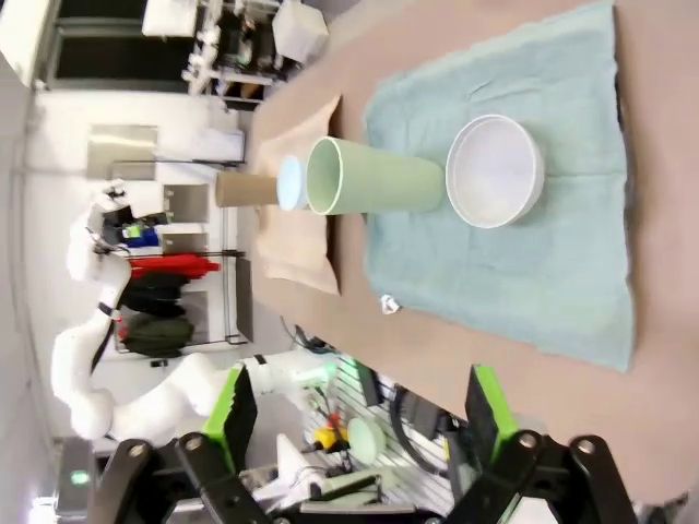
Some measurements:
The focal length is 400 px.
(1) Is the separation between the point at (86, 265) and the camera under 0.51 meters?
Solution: No.
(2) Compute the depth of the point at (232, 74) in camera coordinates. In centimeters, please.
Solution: 284.8 centimeters.
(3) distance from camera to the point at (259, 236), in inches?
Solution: 41.4 inches.
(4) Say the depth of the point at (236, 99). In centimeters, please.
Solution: 339.9 centimeters.
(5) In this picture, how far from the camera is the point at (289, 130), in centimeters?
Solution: 86.6 centimeters.
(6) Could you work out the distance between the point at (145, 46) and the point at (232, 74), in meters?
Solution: 1.800 meters.
